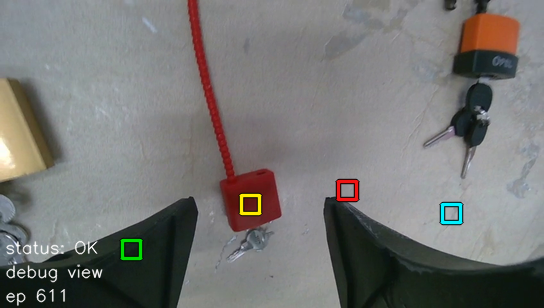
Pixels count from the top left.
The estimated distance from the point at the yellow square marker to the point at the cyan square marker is 7.8 inches.
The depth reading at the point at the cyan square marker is 9.9 inches.
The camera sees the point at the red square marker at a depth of 8.3 inches.
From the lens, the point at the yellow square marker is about 6.6 inches away.
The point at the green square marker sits 3.2 inches from the camera.
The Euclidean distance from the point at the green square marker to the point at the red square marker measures 6.4 inches.
